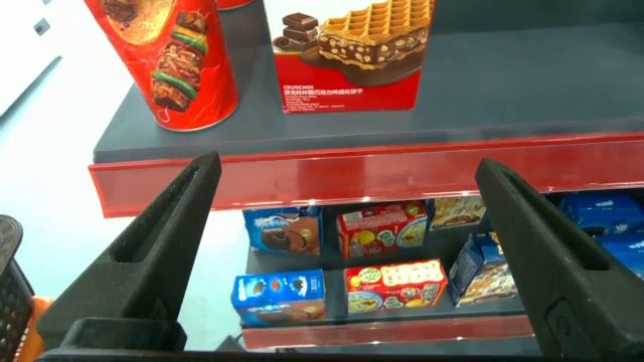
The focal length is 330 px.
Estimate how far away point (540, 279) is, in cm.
8.8
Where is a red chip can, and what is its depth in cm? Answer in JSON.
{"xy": [164, 34], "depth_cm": 17.6}
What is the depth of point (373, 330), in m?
0.520
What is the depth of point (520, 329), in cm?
52.1
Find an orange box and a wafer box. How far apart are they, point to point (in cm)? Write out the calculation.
Orange box: at (406, 285), depth ≈ 47.4 cm
Wafer box: at (349, 44), depth ≈ 18.9 cm
Offset across the image ≈ 24.5 cm
Depth offset = 47.4 - 18.9 = 28.5 cm
Straight-line distance = √(offset across the image² + depth offset²) = √(24.5² + 28.5²) = 37.6 cm
